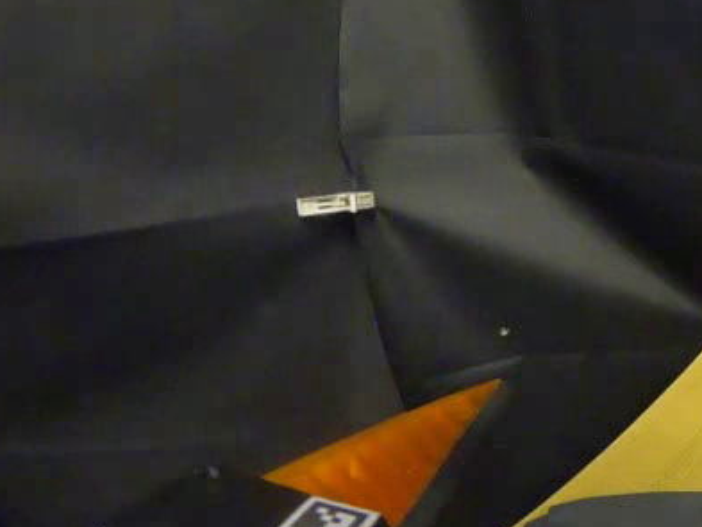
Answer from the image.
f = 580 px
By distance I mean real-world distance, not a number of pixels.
Please determine how far apart the spot at (359, 331) and the spot at (234, 154) are.
Answer:
12.0 inches
Please determine how far apart the black cloth wall @ (593, 104) and the spot at (645, 183) are.
Answer:
4.8 inches
Please determine how far apart the spot at (252, 154) and the spot at (388, 211) are.
Answer:
7.7 inches
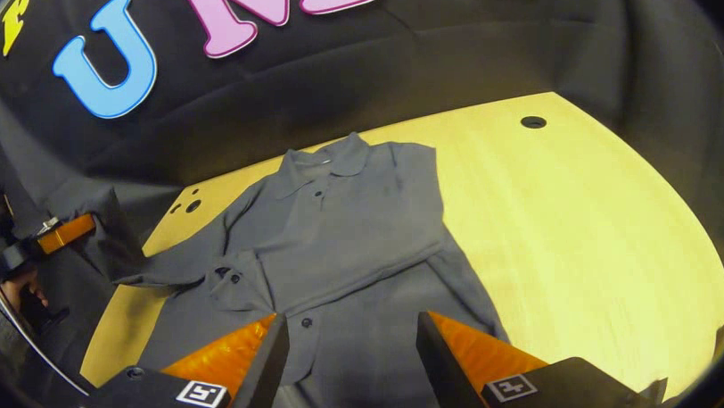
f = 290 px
Please determine how far apart the spot at (199, 245) and the garment @ (341, 253) are.
Answer:
12.3 inches
Please determine how far apart the spot at (555, 92) and the spot at (446, 222) are.
Answer:
21.1 inches
Please determine how far apart the spot at (182, 218) and the spot at (511, 18) are.
Answer:
37.1 inches
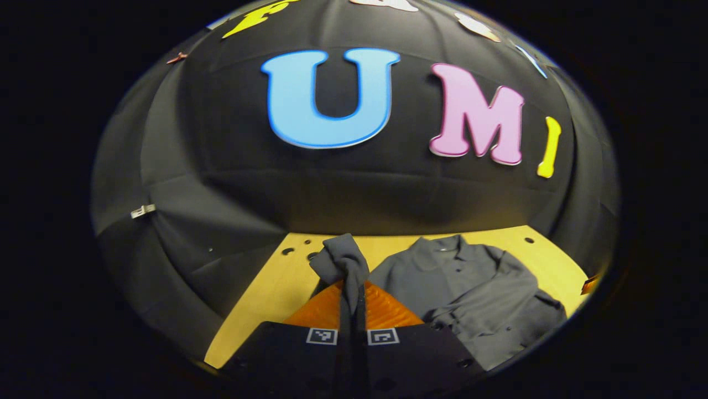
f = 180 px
Please determine how far apart the pale wooden bench @ (266, 299) and the spot at (228, 101) are.
Answer:
23.5 inches
Please determine how far apart the spot at (303, 256) and the spot at (230, 272) are.
Answer:
12.8 inches
Please determine how far apart the spot at (394, 78) and the spot at (241, 270) are.
Answer:
32.9 inches
